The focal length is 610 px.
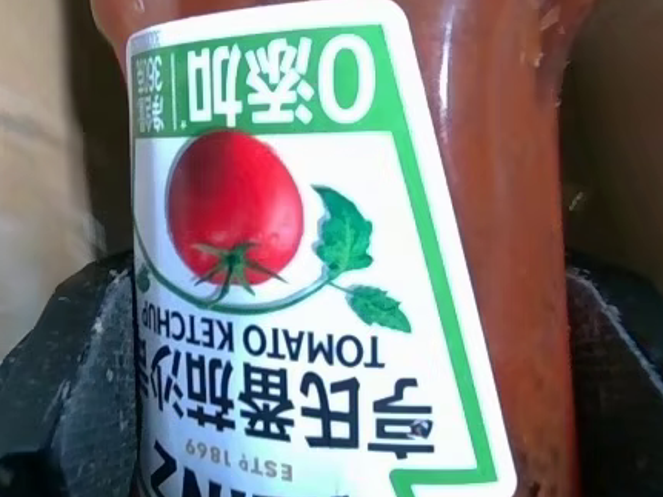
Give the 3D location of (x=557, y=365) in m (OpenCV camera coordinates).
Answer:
(0.025, 0.013, 0.072)

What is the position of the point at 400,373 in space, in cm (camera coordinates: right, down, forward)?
(0.7, 1.3, 6.5)

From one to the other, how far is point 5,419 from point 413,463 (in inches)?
1.66

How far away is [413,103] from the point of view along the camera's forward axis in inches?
2.42

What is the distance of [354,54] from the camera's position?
0.199 ft

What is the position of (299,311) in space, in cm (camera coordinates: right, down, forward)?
(-0.4, 0.7, 6.4)

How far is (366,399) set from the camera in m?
0.066

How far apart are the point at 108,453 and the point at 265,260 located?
0.029 metres

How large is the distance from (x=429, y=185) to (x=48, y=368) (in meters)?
0.046

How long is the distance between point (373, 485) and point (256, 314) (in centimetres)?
2.2

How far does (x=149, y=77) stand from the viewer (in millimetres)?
70

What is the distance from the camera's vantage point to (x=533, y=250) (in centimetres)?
7.0

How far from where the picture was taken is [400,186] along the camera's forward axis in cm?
6.3

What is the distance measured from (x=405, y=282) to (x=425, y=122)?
0.016m

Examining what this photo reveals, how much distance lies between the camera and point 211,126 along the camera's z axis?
0.212 ft

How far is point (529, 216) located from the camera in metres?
0.070

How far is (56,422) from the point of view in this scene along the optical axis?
59 mm
